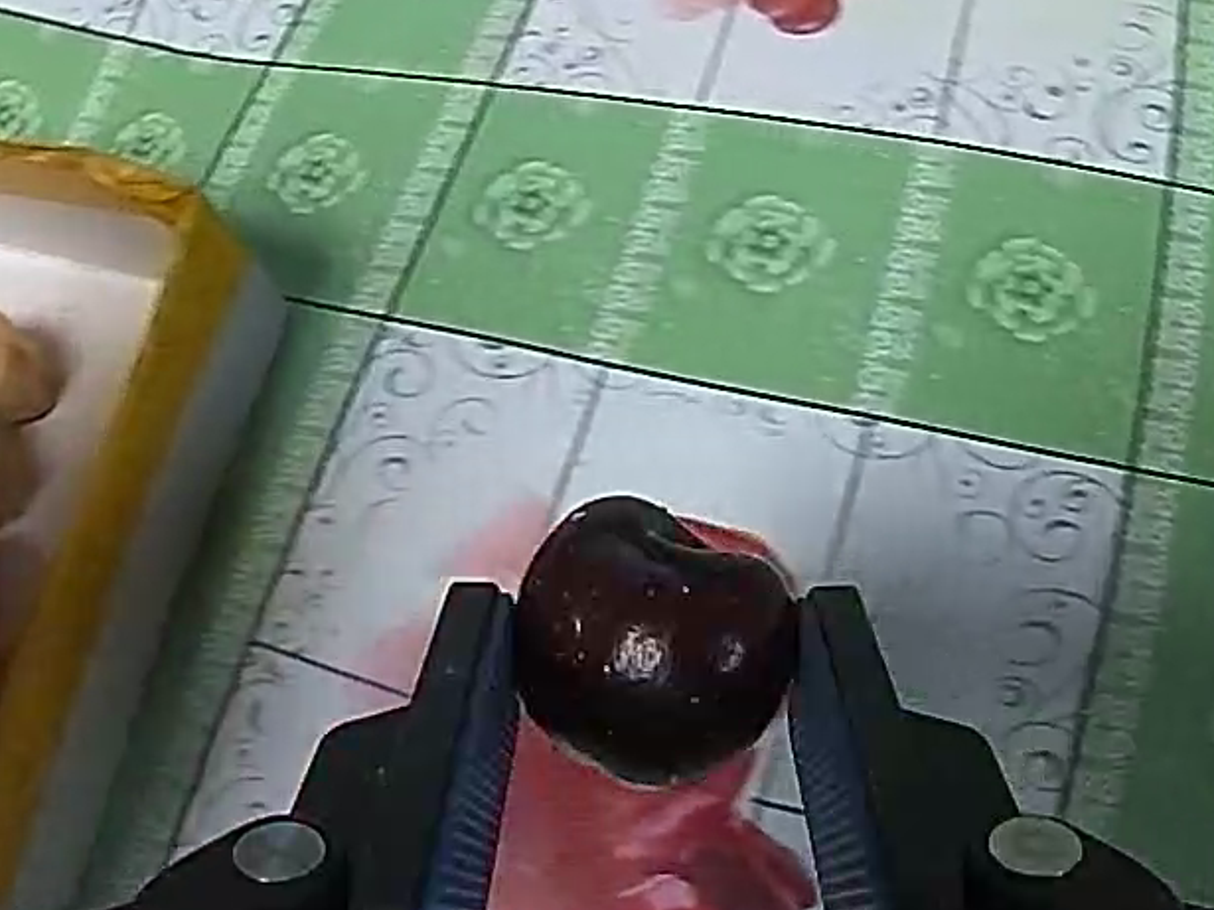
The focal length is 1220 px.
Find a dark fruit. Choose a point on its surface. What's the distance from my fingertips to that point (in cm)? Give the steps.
Where the fingertips would meet: pixel (655, 643), depth ≈ 12.9 cm
Dark fruit: pixel (650, 638), depth ≈ 10.9 cm
Forward = object depth - fingertip depth = 10.9 - 12.9 = -2.0 cm
Right of the fingertips ≈ -0.1 cm
Down from the fingertips ≈ -0.6 cm
Distance = √(forward² + right² + down²) = √((-2.0)² + (-0.1)² + (-0.6)²) = 2.1 cm
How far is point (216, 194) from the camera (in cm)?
26.1
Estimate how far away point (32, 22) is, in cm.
28.9
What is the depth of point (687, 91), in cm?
24.8
